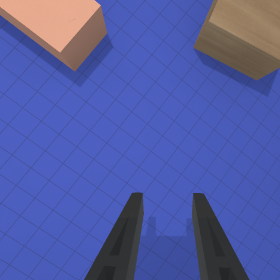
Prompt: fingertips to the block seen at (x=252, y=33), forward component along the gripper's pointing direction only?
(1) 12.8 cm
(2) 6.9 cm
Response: 2

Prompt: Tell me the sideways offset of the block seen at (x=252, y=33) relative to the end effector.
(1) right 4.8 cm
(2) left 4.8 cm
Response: 1

